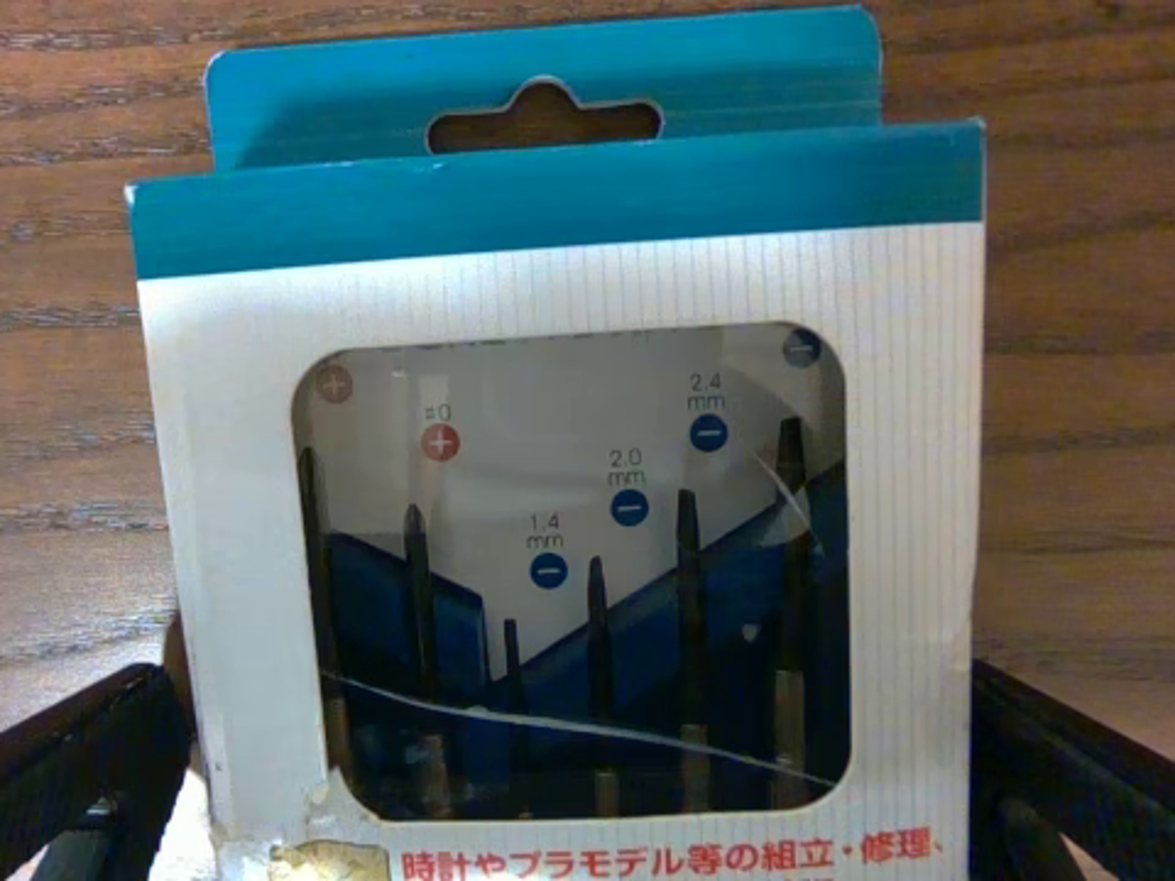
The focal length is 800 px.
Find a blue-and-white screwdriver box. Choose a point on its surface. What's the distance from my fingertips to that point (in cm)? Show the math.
Where the fingertips would meet: pixel (539, 728), depth ≈ 9.5 cm
Blue-and-white screwdriver box: pixel (566, 382), depth ≈ 7.6 cm
Ahead = object depth − fingertip depth = 7.6 − 9.5 = -1.9 cm
Right of the fingertips ≈ 0.3 cm
Down from the fingertips ≈ -4.0 cm
Straight-line distance = √(ahead² + right² + down²) = √((-1.9)² + 0.3² + (-4.0)²) = 4.4 cm
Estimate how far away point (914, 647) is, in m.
0.07
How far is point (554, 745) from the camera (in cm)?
7.7
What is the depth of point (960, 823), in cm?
7.3
